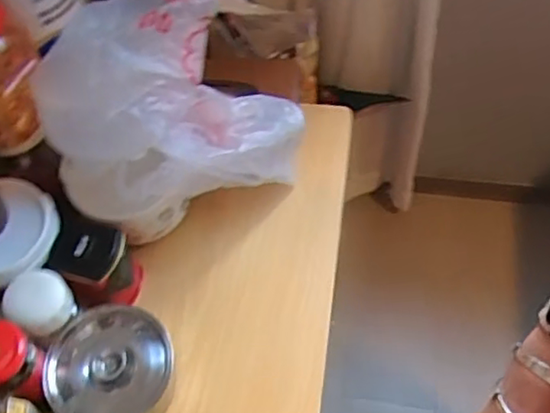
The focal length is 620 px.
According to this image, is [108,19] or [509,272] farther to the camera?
[509,272]

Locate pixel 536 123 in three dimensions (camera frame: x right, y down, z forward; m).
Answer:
(0.459, -0.144, 1.101)

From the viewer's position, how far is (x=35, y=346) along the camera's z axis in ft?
1.935

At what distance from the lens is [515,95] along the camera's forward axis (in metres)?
1.049

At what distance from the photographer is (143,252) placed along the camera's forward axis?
70.9 centimetres

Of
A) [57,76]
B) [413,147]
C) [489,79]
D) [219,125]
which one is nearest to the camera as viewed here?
[57,76]

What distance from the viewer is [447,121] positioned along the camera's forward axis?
3.592 ft

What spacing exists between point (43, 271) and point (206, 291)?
0.620 ft

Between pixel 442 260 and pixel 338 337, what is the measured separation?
0.916 feet

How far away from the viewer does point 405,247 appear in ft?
4.178

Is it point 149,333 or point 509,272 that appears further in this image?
point 509,272

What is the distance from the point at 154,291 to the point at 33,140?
0.680 ft

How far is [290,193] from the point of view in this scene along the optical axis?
760mm

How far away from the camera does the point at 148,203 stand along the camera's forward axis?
65.5 centimetres

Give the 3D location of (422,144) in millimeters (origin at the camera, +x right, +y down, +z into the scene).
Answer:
(274, -113, 1160)

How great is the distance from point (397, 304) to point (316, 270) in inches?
20.96

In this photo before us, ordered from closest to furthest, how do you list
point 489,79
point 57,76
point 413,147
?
1. point 57,76
2. point 489,79
3. point 413,147

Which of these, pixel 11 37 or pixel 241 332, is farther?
pixel 241 332

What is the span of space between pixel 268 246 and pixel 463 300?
0.645 metres

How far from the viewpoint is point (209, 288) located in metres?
0.724

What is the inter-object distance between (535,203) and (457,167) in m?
0.198

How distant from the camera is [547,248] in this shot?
4.119ft

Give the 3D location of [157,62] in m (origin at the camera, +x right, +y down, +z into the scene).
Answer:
(-0.110, -0.135, 0.590)
